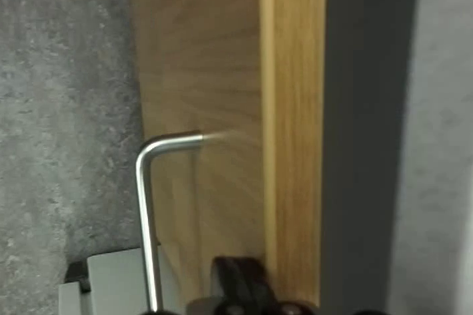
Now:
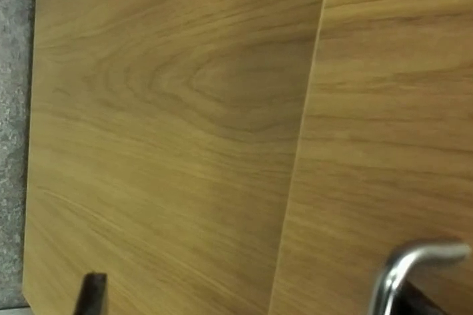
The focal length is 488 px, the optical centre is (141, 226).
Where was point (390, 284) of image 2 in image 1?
moved
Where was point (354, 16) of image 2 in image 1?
out of view
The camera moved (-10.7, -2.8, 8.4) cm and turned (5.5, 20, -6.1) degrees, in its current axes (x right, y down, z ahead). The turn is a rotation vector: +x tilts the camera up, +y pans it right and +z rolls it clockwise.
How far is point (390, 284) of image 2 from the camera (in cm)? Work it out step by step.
In image 1: it moved, so can't triangulate
Estimated depth ~ 14.7 cm
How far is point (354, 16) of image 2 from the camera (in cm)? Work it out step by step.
In image 1: out of view, so can't triangulate
Estimated depth ~ 18.5 cm
